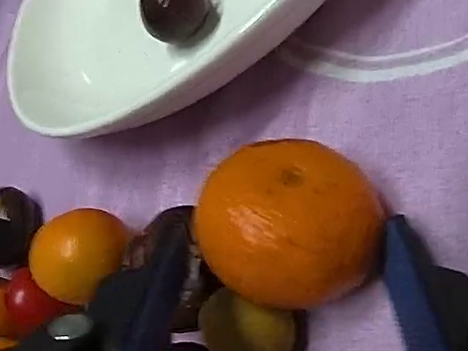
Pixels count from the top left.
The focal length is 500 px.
Find the distance between the small yellow fruit seen at (244, 334) and the camera. Round it.
Approximately 12 cm.
Ignore everything else; how wide is the large orange seen at (285, 216)? Round it.
Approximately 4 cm.
